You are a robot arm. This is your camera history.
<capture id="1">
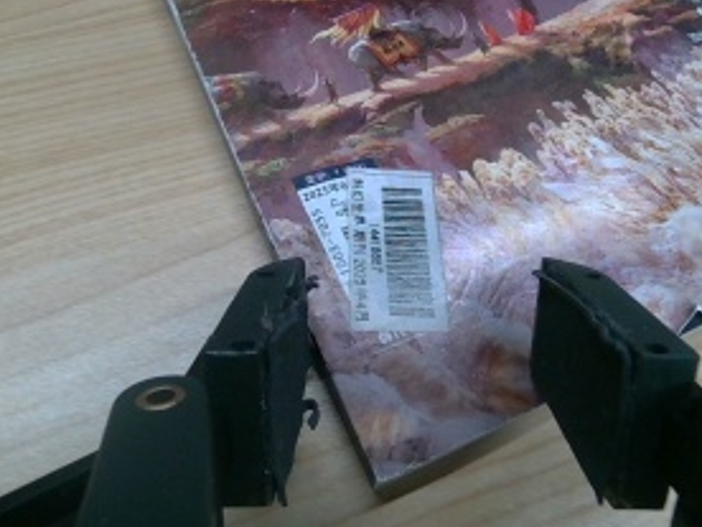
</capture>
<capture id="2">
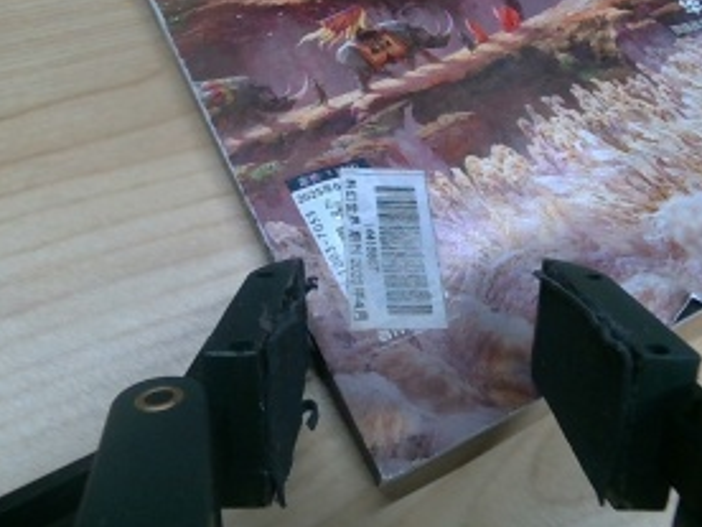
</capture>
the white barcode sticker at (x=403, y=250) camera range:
10.9 centimetres
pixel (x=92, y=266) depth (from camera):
11.8 centimetres
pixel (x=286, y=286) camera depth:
8.8 centimetres
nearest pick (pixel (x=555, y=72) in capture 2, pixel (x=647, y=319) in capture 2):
Pixel (x=647, y=319) in capture 2
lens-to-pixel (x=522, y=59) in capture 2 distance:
15.1 centimetres
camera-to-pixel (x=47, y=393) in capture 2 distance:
10.5 centimetres
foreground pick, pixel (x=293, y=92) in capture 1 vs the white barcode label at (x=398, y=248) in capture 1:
The white barcode label at (x=398, y=248) in capture 1
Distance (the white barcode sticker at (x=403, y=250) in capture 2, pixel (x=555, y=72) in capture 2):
8.0 centimetres
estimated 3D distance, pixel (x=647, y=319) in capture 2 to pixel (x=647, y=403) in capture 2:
1.4 centimetres
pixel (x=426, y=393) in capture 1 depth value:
9.3 centimetres
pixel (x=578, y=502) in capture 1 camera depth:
10.1 centimetres
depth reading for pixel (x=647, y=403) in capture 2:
6.6 centimetres
